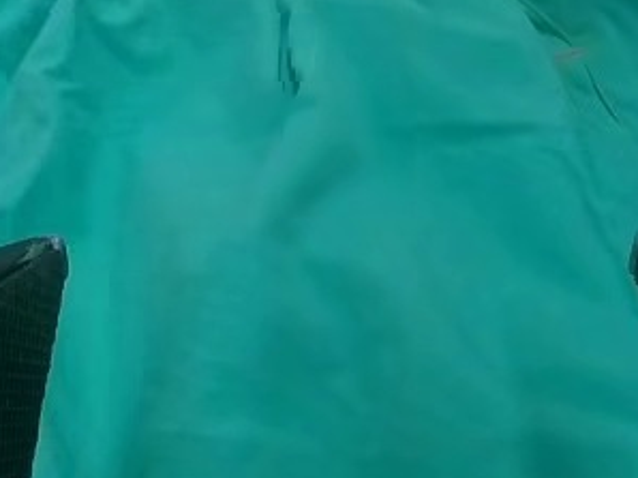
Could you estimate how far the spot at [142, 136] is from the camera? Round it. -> 23 centimetres or so.
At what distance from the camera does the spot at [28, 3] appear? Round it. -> Looks like 26 centimetres.
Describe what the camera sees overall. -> A smooth teal-green cloth with soft wrinkles fills nearly the whole view. A dark, textured piece shows at the lower left edge, and a small bit of something dark shows at the right edge. There is a narrow dark gap or fold near the top and a faint reddish mark at the upper right.
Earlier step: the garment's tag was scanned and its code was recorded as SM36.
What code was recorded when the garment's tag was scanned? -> SM36
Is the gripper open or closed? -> It looks open.
